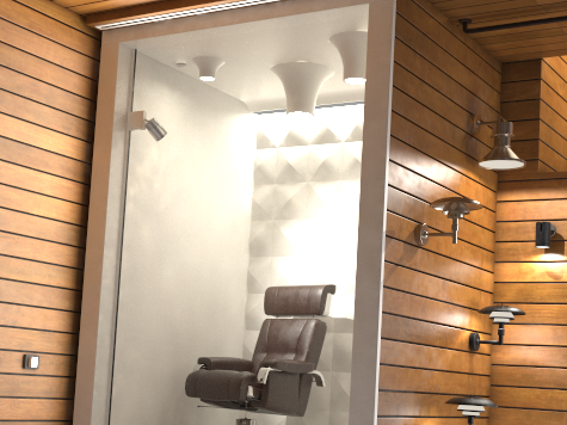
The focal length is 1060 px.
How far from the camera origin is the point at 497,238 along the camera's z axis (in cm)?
701

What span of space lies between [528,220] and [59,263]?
3.01 metres

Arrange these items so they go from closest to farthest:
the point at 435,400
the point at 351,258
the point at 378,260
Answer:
the point at 378,260 → the point at 435,400 → the point at 351,258

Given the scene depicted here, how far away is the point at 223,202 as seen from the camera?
7.62 meters

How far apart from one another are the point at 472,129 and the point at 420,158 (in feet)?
2.64

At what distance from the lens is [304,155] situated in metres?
7.80

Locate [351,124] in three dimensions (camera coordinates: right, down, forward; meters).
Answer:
(0.48, -0.62, 7.64)

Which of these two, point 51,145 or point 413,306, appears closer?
point 413,306

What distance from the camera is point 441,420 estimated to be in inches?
241

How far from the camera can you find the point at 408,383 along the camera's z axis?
5.75 m

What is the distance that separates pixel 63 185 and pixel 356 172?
218 cm

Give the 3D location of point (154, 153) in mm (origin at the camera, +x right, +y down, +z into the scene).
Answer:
(-846, -386, 6926)

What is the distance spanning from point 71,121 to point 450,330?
2.63 metres

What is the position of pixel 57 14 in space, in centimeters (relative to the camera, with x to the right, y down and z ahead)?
(-137, -120, 644)

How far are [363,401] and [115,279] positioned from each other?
1.92 metres

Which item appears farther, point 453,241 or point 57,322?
point 57,322

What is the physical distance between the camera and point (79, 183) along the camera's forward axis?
6.57 m

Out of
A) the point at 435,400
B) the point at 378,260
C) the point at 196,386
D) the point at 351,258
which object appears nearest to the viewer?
the point at 378,260

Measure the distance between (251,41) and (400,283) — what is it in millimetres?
1838

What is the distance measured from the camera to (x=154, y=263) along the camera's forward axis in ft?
22.6

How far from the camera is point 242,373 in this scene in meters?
6.51

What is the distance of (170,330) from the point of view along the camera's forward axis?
700 cm

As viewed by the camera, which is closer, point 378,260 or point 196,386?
point 378,260
